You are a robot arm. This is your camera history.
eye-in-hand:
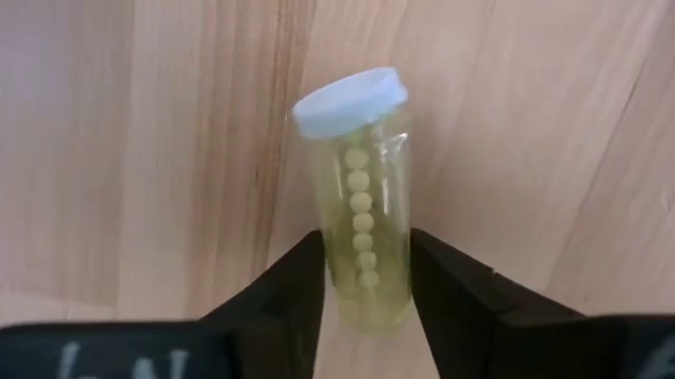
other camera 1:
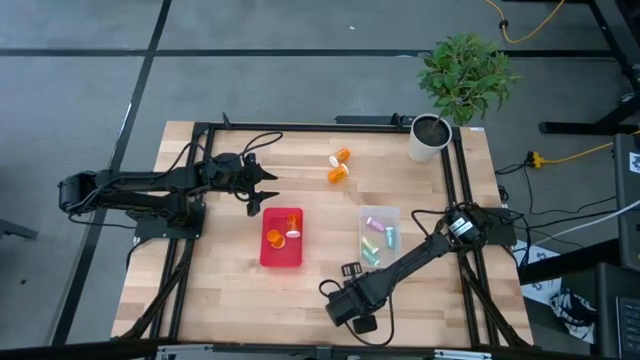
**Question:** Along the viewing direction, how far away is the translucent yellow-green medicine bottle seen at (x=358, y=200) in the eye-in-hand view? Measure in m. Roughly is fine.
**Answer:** 0.09

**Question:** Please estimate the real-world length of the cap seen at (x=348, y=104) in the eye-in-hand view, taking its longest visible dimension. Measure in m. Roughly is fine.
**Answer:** 0.03

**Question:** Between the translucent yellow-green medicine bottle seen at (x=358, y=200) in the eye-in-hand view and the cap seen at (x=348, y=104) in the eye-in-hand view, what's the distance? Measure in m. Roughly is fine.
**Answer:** 0.03

